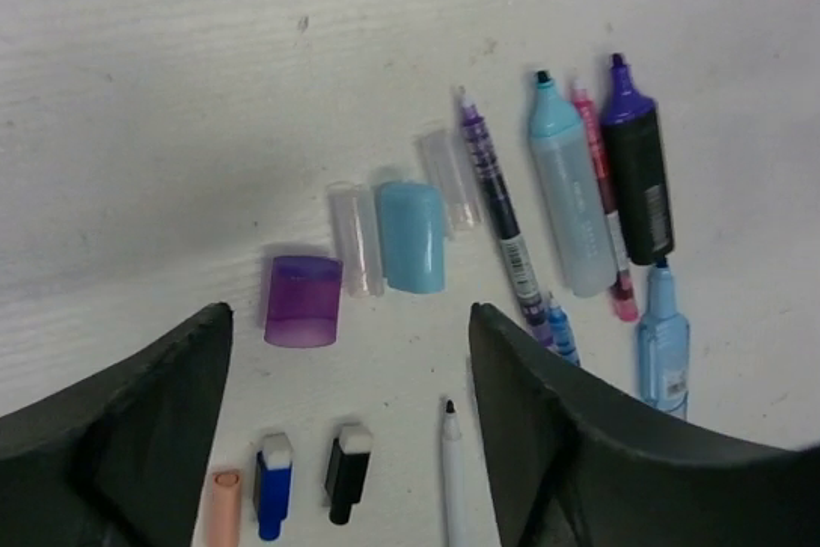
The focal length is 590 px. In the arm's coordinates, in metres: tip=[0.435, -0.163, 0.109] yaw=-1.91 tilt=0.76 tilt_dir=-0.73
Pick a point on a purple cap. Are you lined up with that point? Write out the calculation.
Purple cap: pixel (306, 284)
Spot straight below the gripper: (301, 256)
Gap right in the image ≈ 0.001 m
Gap up in the image ≈ -0.008 m
Image right, in the arm's axes = (cos(yaw), sin(yaw)) = (cos(-1.91), sin(-1.91)) = (-0.333, -0.943)
Image up, in the arm's axes = (-sin(yaw), cos(yaw)) = (0.943, -0.333)
Move = gap right * image right + gap up * image up = 0.001 * (-0.333, -0.943) + (-0.008) * (0.943, -0.333) = (-0.008, 0.002) m
New position = tip + move = (0.435, -0.163) + (-0.008, 0.002) = (0.427, -0.161) m
Length of the move = sqrt((-0.008)^2 + 0.002^2) = 0.008 m
Lined up (within 0.02 m)? 0.008 < 0.02, so yes
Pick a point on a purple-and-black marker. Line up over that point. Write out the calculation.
Purple-and-black marker: pixel (477, 137)
Spot straight below the gripper: (301, 256)
Gap right in the image ≈ 0.069 m
Gap up in the image ≈ 0.042 m
Image right, in the arm's axes = (cos(yaw), sin(yaw)) = (cos(-1.91), sin(-1.91)) = (-0.333, -0.943)
Image up, in the arm's axes = (-sin(yaw), cos(yaw)) = (0.943, -0.333)
Move = gap right * image right + gap up * image up = 0.069 * (-0.333, -0.943) + 0.042 * (0.943, -0.333) = (0.017, -0.079) m
New position = tip + move = (0.435, -0.163) + (0.017, -0.079) = (0.452, -0.242) m
Length of the move = sqrt(0.017^2 + (-0.079)^2) = 0.081 m
Lined up before the move (within 0.02 m)? 0.081 >= 0.02, so no
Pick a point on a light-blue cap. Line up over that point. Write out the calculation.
Light-blue cap: pixel (409, 208)
Spot straight below the gripper: (301, 256)
Gap right in the image ≈ 0.037 m
Gap up in the image ≈ 0.017 m
Image right, in the arm's axes = (cos(yaw), sin(yaw)) = (cos(-1.91), sin(-1.91)) = (-0.333, -0.943)
Image up, in the arm's axes = (-sin(yaw), cos(yaw)) = (0.943, -0.333)
Move = gap right * image right + gap up * image up = 0.037 * (-0.333, -0.943) + 0.017 * (0.943, -0.333) = (0.004, -0.041) m
New position = tip + move = (0.435, -0.163) + (0.004, -0.041) = (0.439, -0.204) m
Length of the move = sqrt(0.004^2 + (-0.041)^2) = 0.041 m
Lined up before the move (within 0.02 m)? 0.041 >= 0.02, so no
